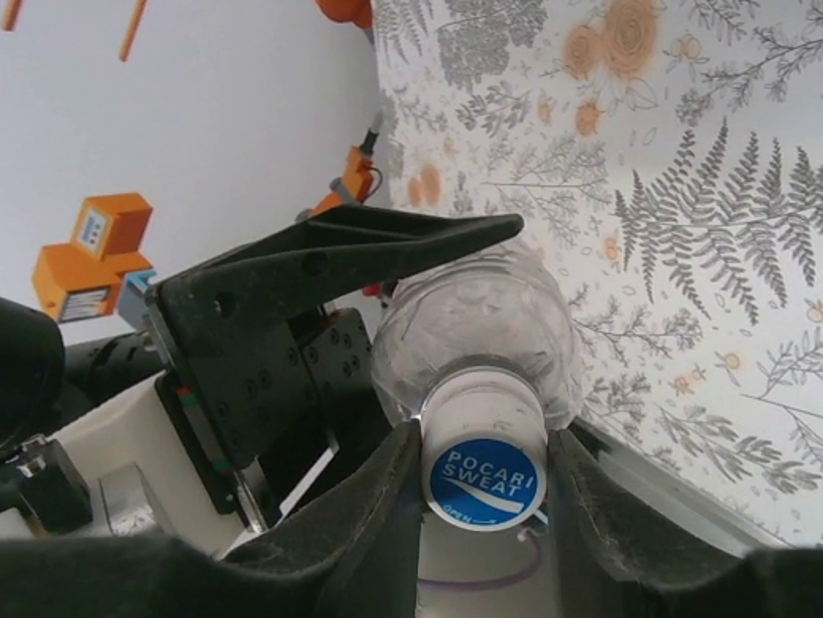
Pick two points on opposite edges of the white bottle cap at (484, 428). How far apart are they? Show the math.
True size ≈ 3.8 cm
Edge pixels: (484, 368), (484, 530)
Size in the image = 530 − 368 = 162 px
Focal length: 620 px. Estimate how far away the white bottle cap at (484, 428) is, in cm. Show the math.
Distance from the camera = focal length × true size / size in the image = 620 × 3.8 / 162 = 14.5 cm
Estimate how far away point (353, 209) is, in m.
0.238
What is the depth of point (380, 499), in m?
0.097
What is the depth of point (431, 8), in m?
0.514
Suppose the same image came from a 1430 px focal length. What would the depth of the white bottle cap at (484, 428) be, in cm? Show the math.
Distance from the camera = focal length × true size / size in the image = 1430 × 3.8 / 162 = 33.5 cm
